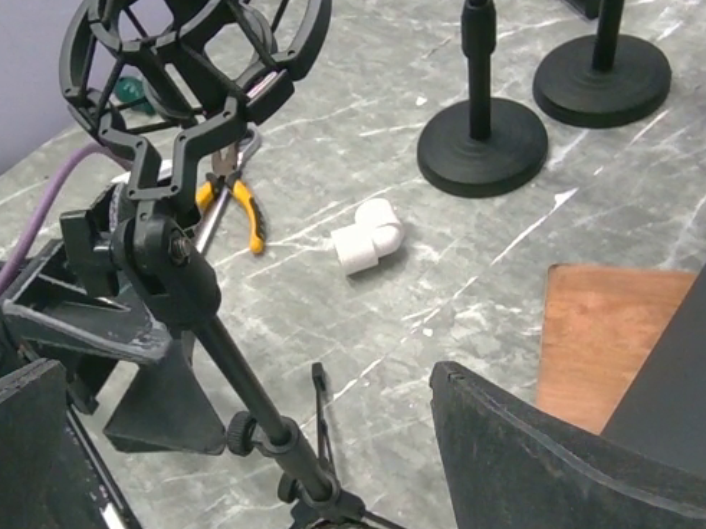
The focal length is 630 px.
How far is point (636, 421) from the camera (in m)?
0.339
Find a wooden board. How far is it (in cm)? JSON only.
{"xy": [610, 305], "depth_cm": 43.0}
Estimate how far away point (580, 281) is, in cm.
44.6
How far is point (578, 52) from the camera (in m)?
0.562
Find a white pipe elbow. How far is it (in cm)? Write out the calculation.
Location: (365, 240)
Endpoints: (337, 251), (397, 218)
Span in the image = √((397 - 337)² + (251 - 218)²) = 68 px
True span ≈ 5.6 cm
Distance from the camera = focal length · true span / span in the image = 630 · 5.6 / 68 = 51.9 cm
